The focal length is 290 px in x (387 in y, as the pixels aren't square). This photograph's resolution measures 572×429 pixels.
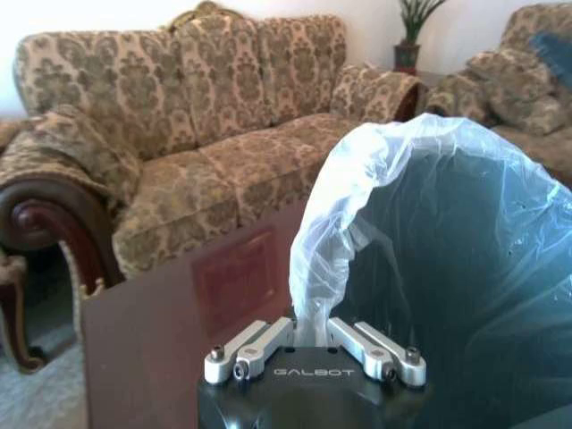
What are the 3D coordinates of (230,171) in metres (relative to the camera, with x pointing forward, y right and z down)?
(1.532, -0.307, -0.176)

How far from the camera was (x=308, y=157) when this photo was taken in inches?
63.93

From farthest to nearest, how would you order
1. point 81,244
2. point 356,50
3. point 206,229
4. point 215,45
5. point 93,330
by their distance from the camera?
point 356,50 > point 215,45 > point 206,229 > point 81,244 > point 93,330

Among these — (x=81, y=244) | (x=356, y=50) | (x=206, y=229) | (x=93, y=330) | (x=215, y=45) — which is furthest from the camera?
(x=356, y=50)

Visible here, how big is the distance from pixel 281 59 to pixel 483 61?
4.341 feet

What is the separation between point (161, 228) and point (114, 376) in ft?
2.287

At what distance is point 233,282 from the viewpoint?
80.9 centimetres

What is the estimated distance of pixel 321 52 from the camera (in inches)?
86.21

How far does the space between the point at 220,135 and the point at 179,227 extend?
29.03 inches

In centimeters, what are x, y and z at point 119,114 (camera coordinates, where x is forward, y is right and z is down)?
(157.2, -91.5, -40.9)

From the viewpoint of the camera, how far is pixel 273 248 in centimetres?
91.7

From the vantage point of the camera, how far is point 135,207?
126.8 cm

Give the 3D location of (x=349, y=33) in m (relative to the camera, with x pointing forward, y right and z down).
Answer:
(2.706, 0.562, -1.271)

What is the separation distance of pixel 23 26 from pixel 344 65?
2.004 metres

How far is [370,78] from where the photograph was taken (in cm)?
208.5

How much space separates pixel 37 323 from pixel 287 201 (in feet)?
4.315

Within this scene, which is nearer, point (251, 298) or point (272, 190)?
point (251, 298)

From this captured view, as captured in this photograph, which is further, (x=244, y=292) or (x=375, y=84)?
(x=375, y=84)

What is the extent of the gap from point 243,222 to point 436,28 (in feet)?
10.091

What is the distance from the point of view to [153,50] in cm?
163.7

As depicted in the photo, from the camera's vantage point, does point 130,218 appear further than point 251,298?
Yes

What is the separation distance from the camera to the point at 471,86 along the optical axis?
1.849m

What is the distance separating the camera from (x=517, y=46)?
2.072 metres
